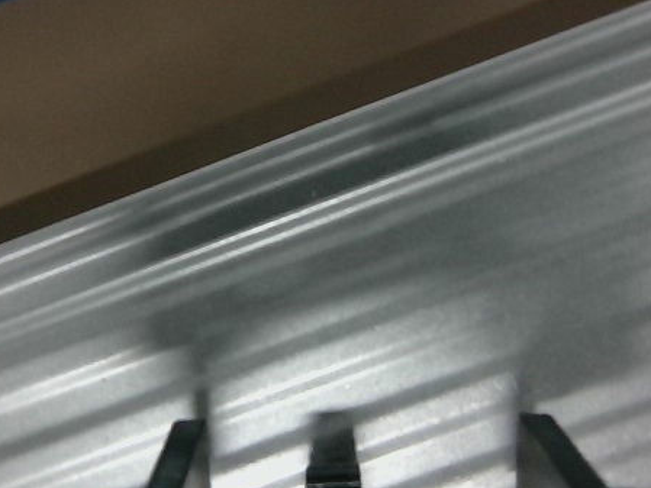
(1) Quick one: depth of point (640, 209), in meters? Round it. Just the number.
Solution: 0.15
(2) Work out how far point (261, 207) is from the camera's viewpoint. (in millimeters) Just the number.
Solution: 151
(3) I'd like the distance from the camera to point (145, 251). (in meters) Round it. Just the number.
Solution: 0.15
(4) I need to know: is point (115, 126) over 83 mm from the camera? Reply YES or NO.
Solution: YES
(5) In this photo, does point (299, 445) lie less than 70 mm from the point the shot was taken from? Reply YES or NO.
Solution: NO
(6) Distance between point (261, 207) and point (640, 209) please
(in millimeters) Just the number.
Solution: 84
